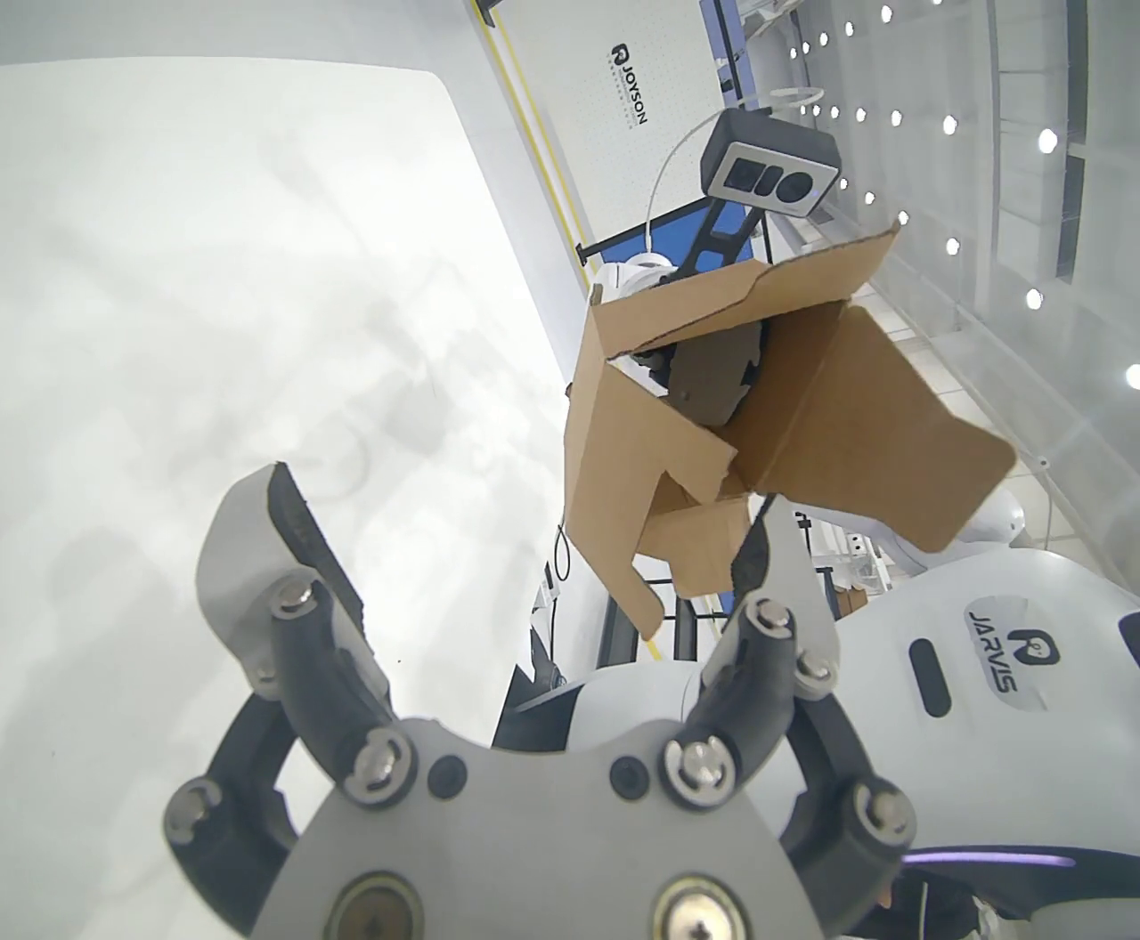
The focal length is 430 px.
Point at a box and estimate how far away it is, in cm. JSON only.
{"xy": [837, 422], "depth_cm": 14.0}
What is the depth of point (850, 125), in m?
4.397
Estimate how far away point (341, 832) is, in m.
0.049
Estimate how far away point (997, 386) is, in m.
3.768
